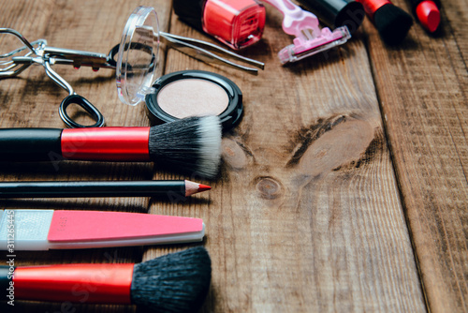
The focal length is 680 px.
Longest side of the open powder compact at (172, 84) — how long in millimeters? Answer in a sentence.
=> The maximum extent of the open powder compact at (172, 84) is roughly 67 millimeters.
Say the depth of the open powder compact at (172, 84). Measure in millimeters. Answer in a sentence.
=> The camera is separated from the open powder compact at (172, 84) by 333 millimeters.
